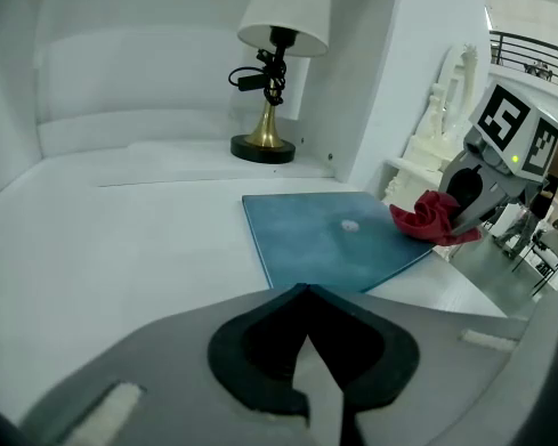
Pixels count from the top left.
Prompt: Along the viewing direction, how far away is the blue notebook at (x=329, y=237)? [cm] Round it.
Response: Roughly 16 cm.

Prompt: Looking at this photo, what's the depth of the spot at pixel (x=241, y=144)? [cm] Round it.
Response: The spot at pixel (x=241, y=144) sits about 28 cm away.

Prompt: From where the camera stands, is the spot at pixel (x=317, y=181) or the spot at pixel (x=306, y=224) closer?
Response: It's the spot at pixel (x=306, y=224).

